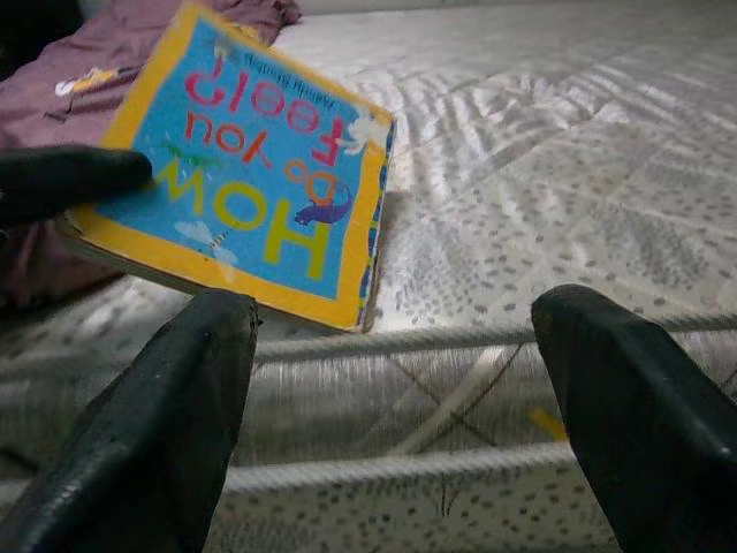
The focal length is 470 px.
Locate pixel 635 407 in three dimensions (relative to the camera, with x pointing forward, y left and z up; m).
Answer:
(0.067, -0.038, -0.020)

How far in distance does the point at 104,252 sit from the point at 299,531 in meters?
0.197

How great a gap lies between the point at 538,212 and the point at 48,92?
0.711m

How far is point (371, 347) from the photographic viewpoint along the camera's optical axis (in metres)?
0.251

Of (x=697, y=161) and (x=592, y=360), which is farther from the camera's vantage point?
(x=697, y=161)

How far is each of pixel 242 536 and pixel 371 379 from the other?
0.137 meters

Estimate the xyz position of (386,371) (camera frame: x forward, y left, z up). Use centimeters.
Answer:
(24.7, -0.9, -5.3)

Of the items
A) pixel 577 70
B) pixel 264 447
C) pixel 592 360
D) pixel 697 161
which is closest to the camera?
pixel 592 360

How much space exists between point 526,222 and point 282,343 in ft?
0.664

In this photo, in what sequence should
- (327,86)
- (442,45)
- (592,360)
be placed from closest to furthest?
(592,360) → (327,86) → (442,45)

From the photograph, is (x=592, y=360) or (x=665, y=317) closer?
(x=592, y=360)

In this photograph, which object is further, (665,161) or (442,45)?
(442,45)

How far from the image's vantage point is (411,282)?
0.295 m

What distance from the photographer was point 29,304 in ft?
0.925

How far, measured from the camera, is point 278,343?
0.250 metres

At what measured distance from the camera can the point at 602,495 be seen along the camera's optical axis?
0.078 metres

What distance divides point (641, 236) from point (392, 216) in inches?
6.96

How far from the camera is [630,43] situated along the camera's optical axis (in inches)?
32.68

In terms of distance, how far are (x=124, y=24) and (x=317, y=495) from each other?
1089mm

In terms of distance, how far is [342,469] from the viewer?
0.255 m

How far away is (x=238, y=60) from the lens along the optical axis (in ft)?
0.999

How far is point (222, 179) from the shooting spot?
26.6 centimetres

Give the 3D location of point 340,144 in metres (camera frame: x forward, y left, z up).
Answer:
(0.326, 0.020, 0.088)
